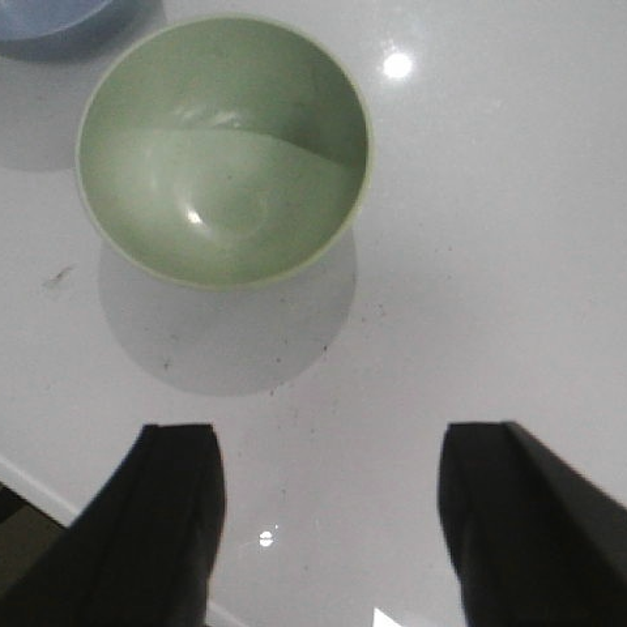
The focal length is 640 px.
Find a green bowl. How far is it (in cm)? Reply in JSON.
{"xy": [222, 149], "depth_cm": 33.5}
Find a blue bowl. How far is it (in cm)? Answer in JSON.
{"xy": [11, 26], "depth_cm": 37.3}
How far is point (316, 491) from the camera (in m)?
0.317
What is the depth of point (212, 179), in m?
0.335
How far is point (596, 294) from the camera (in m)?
0.332
